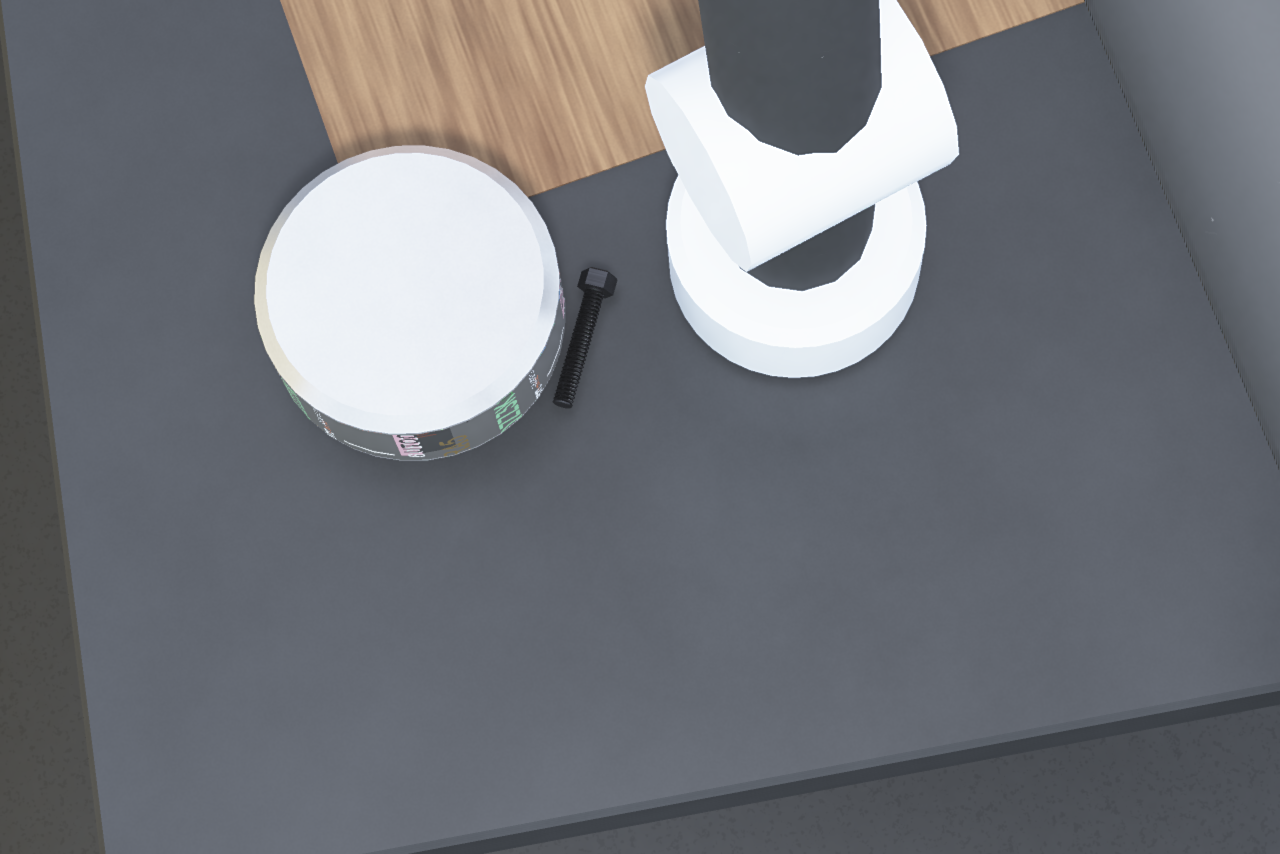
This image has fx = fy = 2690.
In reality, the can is 8.4 centimeters wide.
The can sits 74.2 centimeters from the camera.
